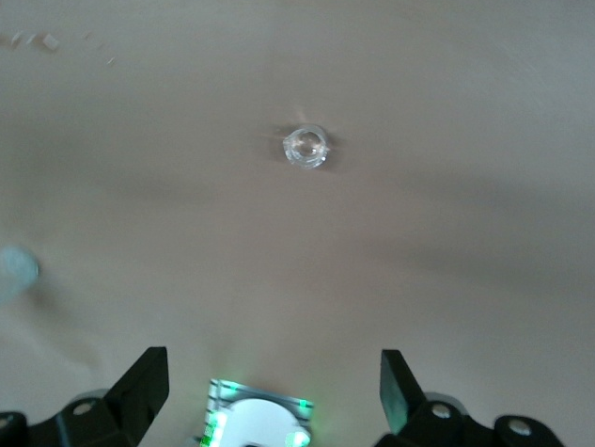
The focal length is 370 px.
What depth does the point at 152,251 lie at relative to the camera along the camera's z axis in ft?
1.918

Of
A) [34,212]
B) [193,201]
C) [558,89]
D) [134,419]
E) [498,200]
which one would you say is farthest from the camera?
[34,212]

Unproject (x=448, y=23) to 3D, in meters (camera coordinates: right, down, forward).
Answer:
(0.173, -0.228, 0.411)

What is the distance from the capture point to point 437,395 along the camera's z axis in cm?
61.0

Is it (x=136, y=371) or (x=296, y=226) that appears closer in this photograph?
(x=136, y=371)

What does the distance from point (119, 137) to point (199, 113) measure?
0.416ft

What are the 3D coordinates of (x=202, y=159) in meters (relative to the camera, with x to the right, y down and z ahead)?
(-0.134, -0.090, 0.513)

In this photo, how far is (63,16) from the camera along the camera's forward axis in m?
0.461

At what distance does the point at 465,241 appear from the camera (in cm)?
51.1

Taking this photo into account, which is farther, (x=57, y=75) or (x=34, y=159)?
(x=34, y=159)

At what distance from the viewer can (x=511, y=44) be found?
1.348ft

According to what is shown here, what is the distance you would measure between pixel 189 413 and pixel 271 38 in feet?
2.282

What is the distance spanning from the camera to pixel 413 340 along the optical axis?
1.932 feet

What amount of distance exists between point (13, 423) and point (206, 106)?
1.451 ft

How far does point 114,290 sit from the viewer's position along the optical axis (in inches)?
24.64

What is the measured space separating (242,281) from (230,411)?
28.2 cm

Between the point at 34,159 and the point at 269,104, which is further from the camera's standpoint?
the point at 34,159

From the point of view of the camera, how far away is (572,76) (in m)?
0.415

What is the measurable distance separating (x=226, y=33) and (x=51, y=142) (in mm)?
309

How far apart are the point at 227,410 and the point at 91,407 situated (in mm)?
672

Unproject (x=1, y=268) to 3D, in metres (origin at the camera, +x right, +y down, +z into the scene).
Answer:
(-0.471, 0.072, 0.578)

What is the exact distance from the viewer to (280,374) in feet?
2.146

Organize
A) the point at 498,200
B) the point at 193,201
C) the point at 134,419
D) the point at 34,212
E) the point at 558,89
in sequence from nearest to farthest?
the point at 134,419 < the point at 558,89 < the point at 498,200 < the point at 193,201 < the point at 34,212
